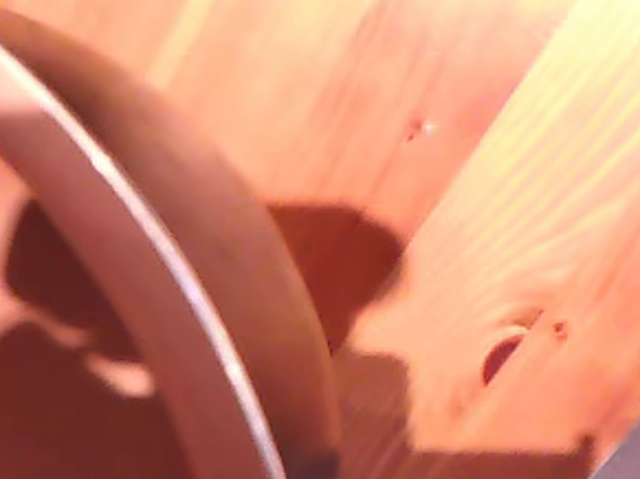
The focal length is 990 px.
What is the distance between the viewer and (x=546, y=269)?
0.984ft

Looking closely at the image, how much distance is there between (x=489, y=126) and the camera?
11.50 inches

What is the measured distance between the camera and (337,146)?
0.977 feet

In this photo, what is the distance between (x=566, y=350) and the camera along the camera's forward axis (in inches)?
12.03

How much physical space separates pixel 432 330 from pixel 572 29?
9.5 cm

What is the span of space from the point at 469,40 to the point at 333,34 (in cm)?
3.8

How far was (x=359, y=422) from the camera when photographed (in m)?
0.319

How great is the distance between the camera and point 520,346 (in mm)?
307

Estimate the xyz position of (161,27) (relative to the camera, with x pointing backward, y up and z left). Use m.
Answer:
(-0.295, 0.063, 0.047)

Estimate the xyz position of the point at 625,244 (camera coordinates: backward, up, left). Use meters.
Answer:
(-0.296, -0.002, -0.087)

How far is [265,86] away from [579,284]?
0.357 ft

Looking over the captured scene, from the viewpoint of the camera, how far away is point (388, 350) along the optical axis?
0.312 m

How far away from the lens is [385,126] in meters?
0.295

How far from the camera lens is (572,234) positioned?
29.7cm

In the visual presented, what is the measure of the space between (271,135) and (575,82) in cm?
8.6

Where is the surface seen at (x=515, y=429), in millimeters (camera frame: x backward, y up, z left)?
(-314, -59, -60)
